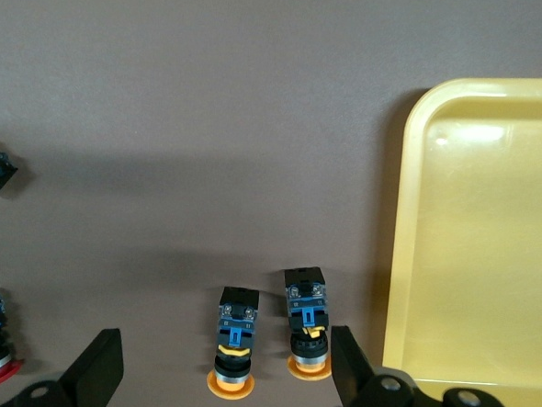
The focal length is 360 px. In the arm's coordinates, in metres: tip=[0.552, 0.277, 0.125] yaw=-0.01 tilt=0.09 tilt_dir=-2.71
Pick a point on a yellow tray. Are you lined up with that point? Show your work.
Yellow tray: pixel (468, 258)
Spot straight below the gripper: (248, 253)
Gap right in the image ≈ 0.173 m
Gap up in the image ≈ -0.003 m
Image right, in the arm's axes = (cos(yaw), sin(yaw)) = (cos(-0.01), sin(-0.01)) = (1.000, -0.010)
Image up, in the arm's axes = (-sin(yaw), cos(yaw)) = (0.010, 1.000)
Move = gap right × image right + gap up × image up = 0.173 × (1.000, -0.010) + (-0.003) × (0.010, 1.000) = (0.173, -0.005) m
Goal = tip + move = (0.552, 0.277) + (0.173, -0.005) = (0.725, 0.272) m
Length of the move = √(0.173² + (-0.005)²) = 0.173 m
Lined up (within 0.02 m)? 0.173 ≥ 0.02, so no
